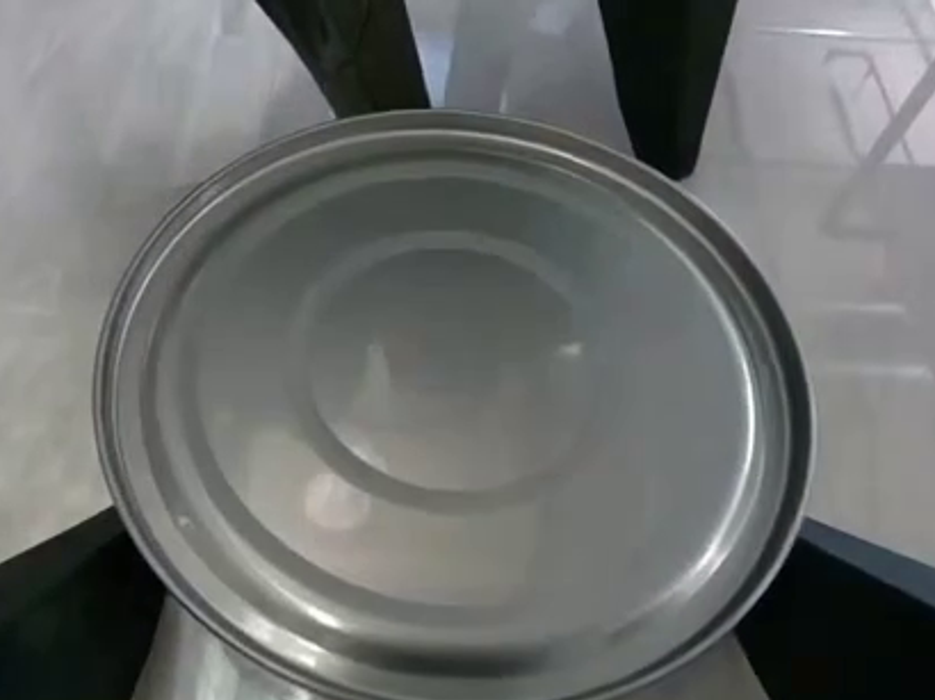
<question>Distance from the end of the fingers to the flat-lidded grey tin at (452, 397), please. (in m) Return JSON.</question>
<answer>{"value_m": 0.026}</answer>
